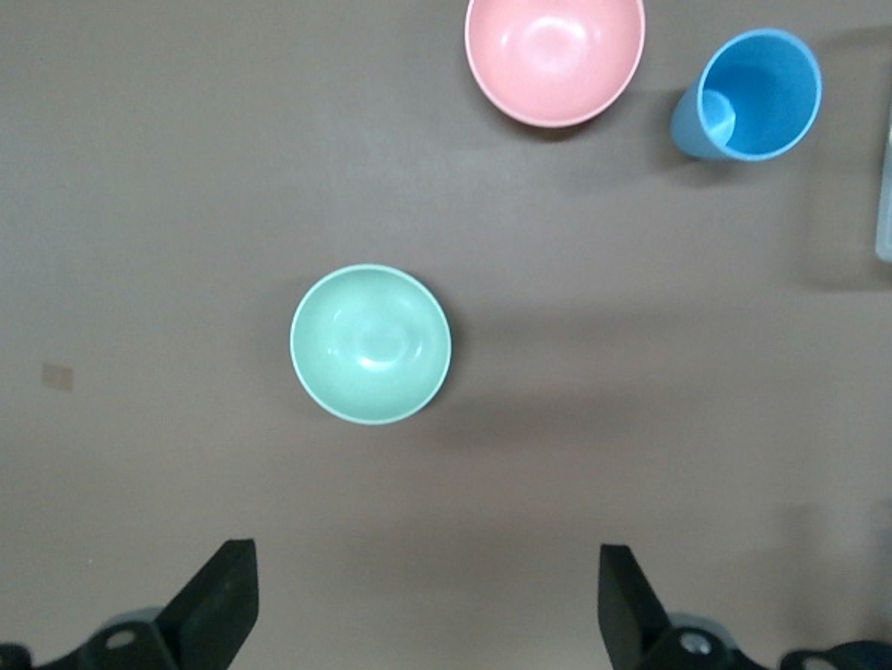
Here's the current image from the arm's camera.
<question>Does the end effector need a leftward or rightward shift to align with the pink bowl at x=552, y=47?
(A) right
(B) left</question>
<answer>A</answer>
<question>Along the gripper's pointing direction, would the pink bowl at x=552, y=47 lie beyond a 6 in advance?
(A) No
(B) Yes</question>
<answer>B</answer>
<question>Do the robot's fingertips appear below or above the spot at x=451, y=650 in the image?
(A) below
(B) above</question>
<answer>B</answer>
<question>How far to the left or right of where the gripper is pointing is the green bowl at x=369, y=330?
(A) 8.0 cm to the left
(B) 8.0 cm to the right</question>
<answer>A</answer>
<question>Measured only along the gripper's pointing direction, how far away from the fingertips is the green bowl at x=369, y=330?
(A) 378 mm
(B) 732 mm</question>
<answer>A</answer>
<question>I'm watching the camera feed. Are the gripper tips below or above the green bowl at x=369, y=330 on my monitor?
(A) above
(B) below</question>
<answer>B</answer>
